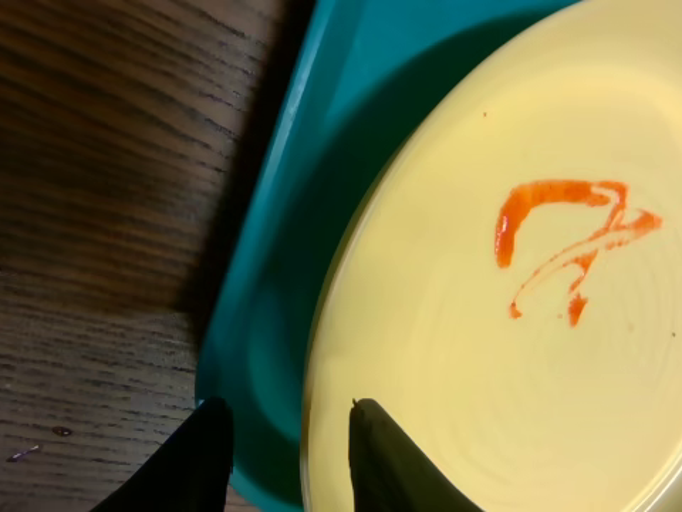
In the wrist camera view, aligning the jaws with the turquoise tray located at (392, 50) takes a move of 2.5 cm to the right and 6.8 cm up.
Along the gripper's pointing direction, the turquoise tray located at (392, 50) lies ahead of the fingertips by 4.7 cm.
